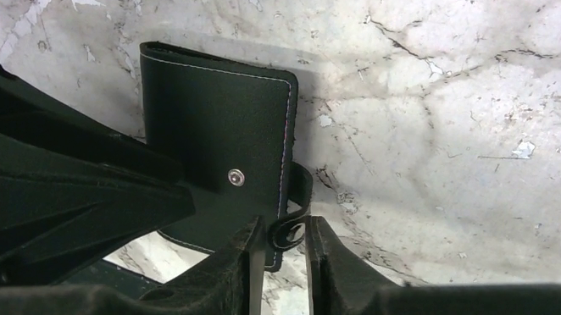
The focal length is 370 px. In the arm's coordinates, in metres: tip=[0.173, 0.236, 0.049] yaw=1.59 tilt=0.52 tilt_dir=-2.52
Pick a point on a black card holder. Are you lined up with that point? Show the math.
Black card holder: at (219, 102)
Going straight down, the gripper lands at: (311, 184)
Offset right in the picture ≈ -0.035 m
Offset up in the picture ≈ 0.043 m
Picture right, in the arm's axes = (cos(yaw), sin(yaw)) = (cos(1.59), sin(1.59)) = (-0.019, 1.000)
Picture up, in the arm's axes = (-sin(yaw), cos(yaw)) = (-1.000, -0.019)
Move = offset right * picture right + offset up * picture up = -0.035 * (-0.019, 1.000) + 0.043 * (-1.000, -0.019) = (-0.042, -0.036) m
New position = tip + move = (0.173, 0.236) + (-0.042, -0.036) = (0.131, 0.200) m
Distance to move = sqrt((-0.042)^2 + (-0.036)^2) = 0.055 m
Lined up (within 0.02 m)? 0.055 >= 0.02, so no
